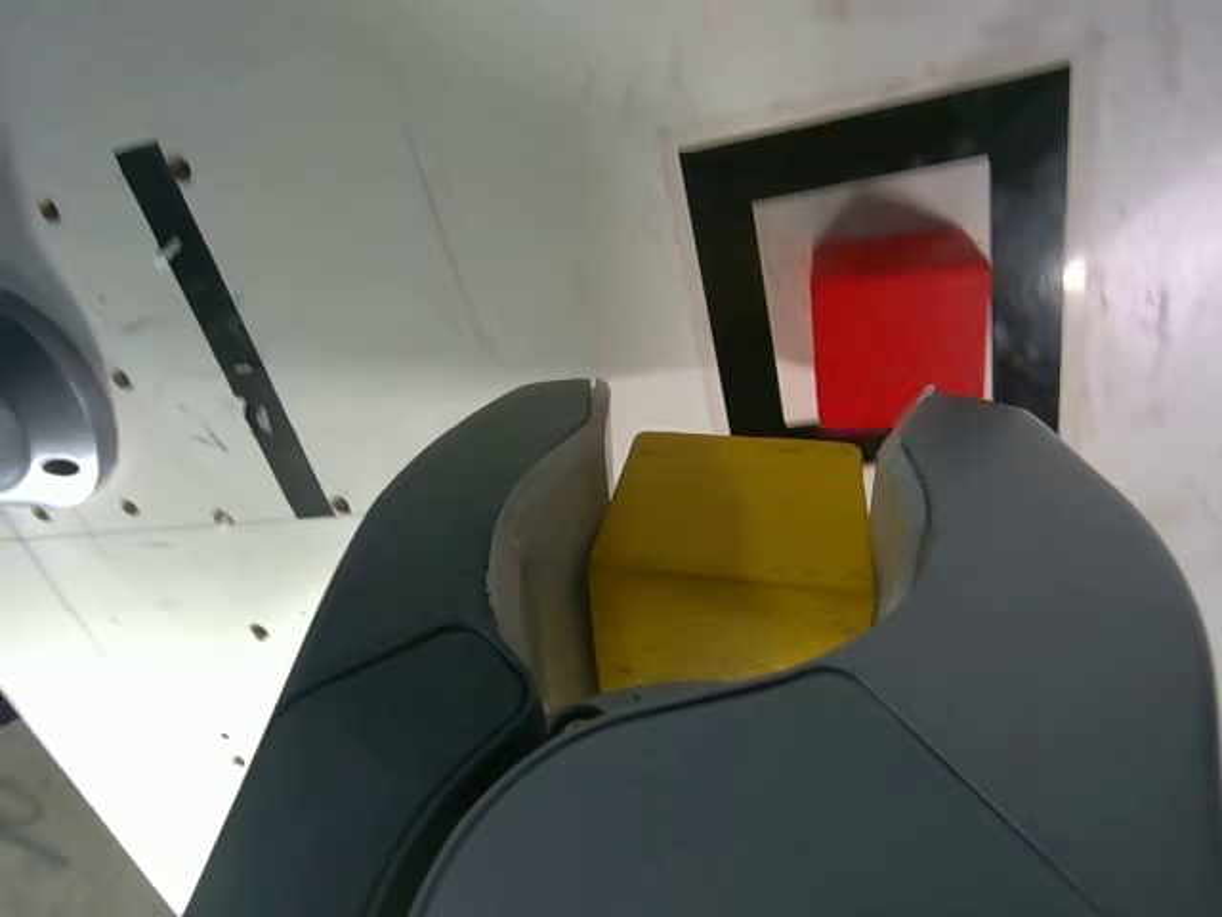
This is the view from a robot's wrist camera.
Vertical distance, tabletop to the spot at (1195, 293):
0.000 m
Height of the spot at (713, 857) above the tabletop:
0.193 m
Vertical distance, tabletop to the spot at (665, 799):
0.189 m
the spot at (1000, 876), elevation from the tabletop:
0.191 m
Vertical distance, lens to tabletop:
0.224 m
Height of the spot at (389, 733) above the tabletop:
0.186 m
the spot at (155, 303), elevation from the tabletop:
0.000 m
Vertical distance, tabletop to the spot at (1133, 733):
0.178 m
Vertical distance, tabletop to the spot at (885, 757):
0.183 m
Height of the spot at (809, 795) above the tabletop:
0.187 m
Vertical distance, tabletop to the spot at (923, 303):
0.041 m
